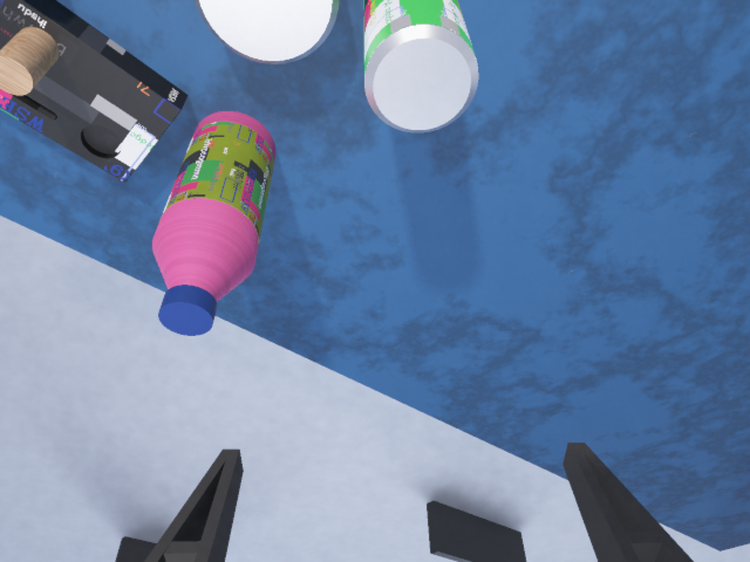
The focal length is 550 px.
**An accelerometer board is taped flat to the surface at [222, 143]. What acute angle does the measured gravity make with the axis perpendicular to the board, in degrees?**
90

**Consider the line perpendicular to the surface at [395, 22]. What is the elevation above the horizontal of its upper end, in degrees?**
0

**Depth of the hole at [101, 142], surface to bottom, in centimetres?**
0.6

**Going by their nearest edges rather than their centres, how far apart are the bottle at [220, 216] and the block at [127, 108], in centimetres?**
1.8

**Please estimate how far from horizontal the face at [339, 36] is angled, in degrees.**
0

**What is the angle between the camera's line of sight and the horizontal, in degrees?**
43

